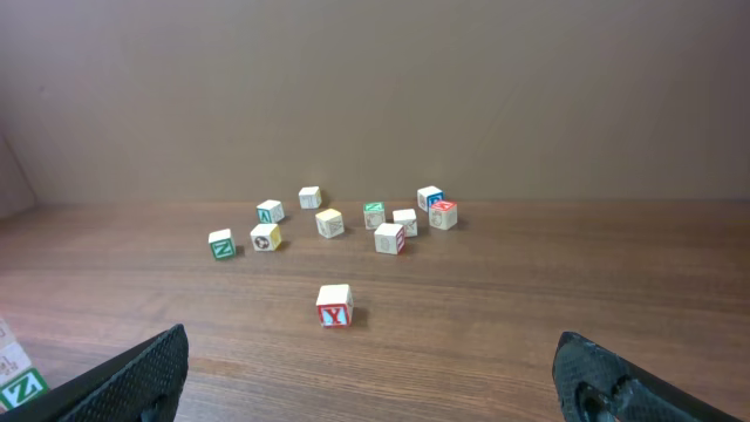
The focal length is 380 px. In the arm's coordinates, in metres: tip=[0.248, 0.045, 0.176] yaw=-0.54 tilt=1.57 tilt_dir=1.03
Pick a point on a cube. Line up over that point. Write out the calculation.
Cube: pixel (334, 304)
Where the gripper would land: below the picture
Error right in the picture ≈ -0.058 m
Error up in the picture ≈ 0.231 m
Picture right, in the arm's axes = (cos(yaw), sin(yaw)) = (cos(-0.54), sin(-0.54)) = (0.858, -0.514)
Picture up, in the arm's axes = (-sin(yaw), cos(yaw)) = (0.514, 0.858)
Move = error right × picture right + error up × picture up = -0.058 × (0.858, -0.514) + 0.231 × (0.514, 0.858) = (0.069, 0.228) m
Goal = tip + move = (0.248, 0.045) + (0.069, 0.228) = (0.317, 0.273) m
Length of the move = √(0.069² + 0.228²) = 0.238 m
Already lined up (within 0.02 m)? 0.238 ≥ 0.02, so no
